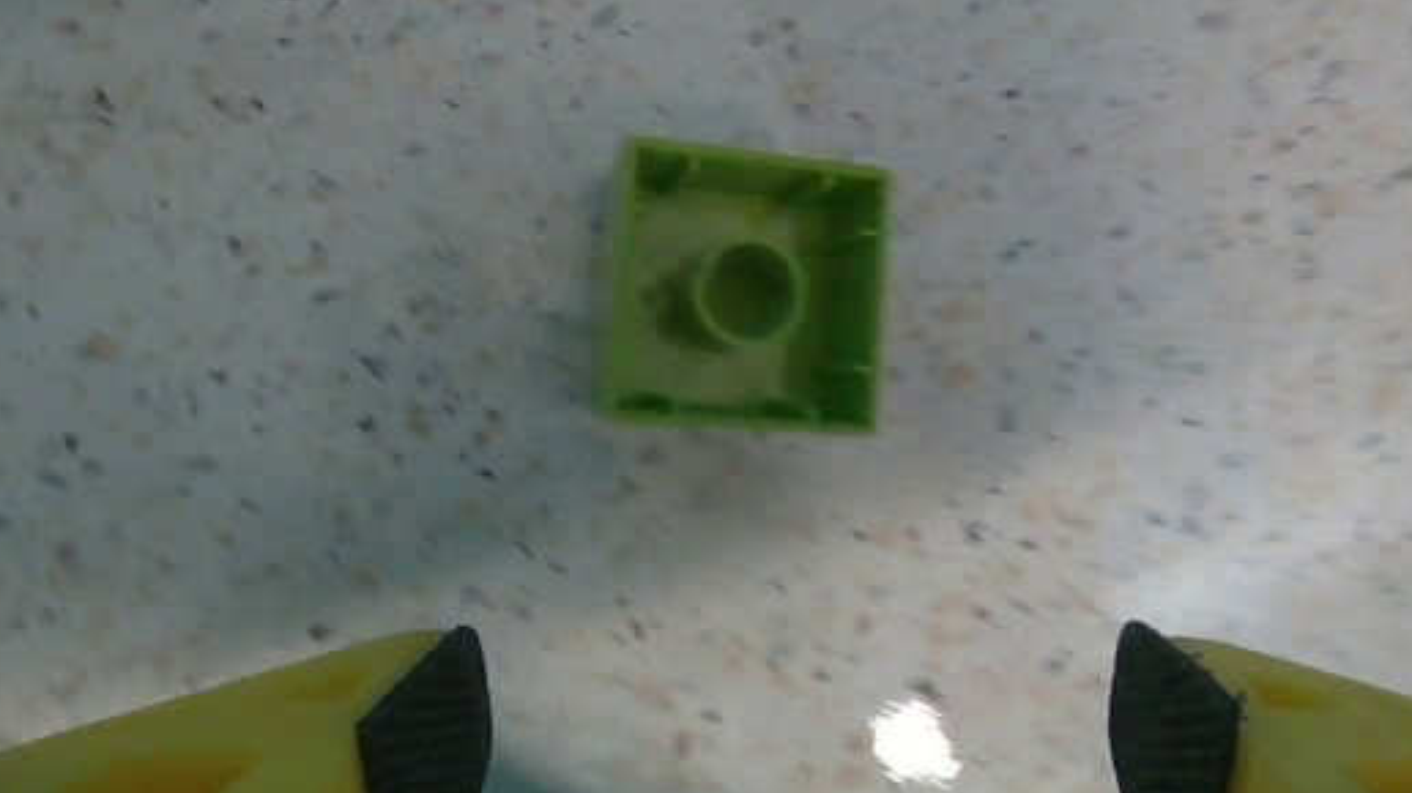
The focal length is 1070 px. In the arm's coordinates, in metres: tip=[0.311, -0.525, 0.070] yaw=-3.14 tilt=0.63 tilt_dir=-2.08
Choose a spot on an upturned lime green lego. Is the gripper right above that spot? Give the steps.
Upturned lime green lego: pixel (748, 283)
Where the gripper would land: (676, 584)
Gap right in the image ~ 0.003 m
Gap up in the image ~ 0.039 m
Image right, in the arm's axes = (cos(yaw), sin(yaw)) = (cos(-3.14), sin(-3.14)) = (-1.000, -0.002)
Image up, in the arm's axes = (-sin(yaw), cos(yaw)) = (0.002, -1.000)
Move = gap right * image right + gap up * image up = 0.003 * (-1.000, -0.002) + 0.039 * (0.002, -1.000) = (-0.003, -0.039) m
Goal = tip + move = (0.311, -0.525) + (-0.003, -0.039) = (0.308, -0.564) m
Length of the move = sqrt((-0.003)**2 + (-0.039)**2) = 0.039 m
Lined up (within 0.02 m)? 0.039 >= 0.02, so no
